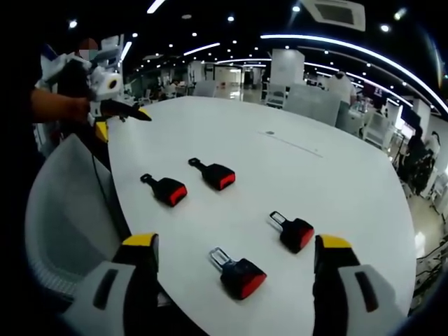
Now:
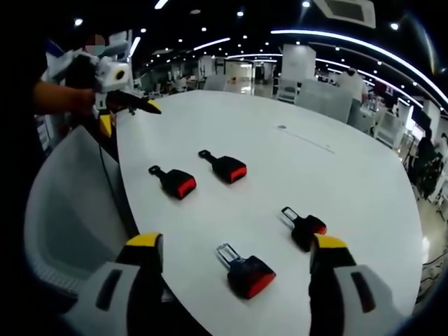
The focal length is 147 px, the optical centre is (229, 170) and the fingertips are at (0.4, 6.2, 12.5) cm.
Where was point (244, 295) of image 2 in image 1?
[237, 295]
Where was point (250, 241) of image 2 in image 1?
[240, 245]
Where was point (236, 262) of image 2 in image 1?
[228, 264]
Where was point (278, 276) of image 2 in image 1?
[269, 277]
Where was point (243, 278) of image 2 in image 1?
[235, 279]
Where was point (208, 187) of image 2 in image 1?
[199, 195]
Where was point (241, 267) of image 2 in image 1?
[233, 269]
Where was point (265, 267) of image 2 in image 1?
[256, 268]
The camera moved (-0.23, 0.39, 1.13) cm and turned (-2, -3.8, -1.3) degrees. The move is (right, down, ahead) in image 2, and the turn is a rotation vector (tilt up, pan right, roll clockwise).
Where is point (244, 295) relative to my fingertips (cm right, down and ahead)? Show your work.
Same point in image 1: (237, 295)
Lens distortion: too large to triangulate
Estimated depth ≈ 13.0 cm
Right of the camera ≈ 1.8 cm
Down from the camera ≈ 15.0 cm
Offset = (right, down, depth) - fingertips = (1.8, 15.0, 13.0) - (0.4, 6.2, 12.5) = (1.4, 8.8, 0.5) cm
Between the fingers? no
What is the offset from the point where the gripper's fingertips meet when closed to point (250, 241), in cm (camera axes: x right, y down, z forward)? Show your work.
Same point in image 1: (240, 245)
Lens distortion: small
Corrected for the turn = (240, 245) rotated by (2, 3.8, 1.3) degrees = (248, 239)
Shift in x = 248 - 250 = -2 px, too small to triangulate
Estimated depth ≈ 20.7 cm
Right of the camera ≈ 3.2 cm
Down from the camera ≈ 10.9 cm
Offset = (right, down, depth) - fingertips = (3.2, 10.9, 20.7) - (0.4, 6.2, 12.5) = (2.8, 4.7, 8.2) cm
Between the fingers? no
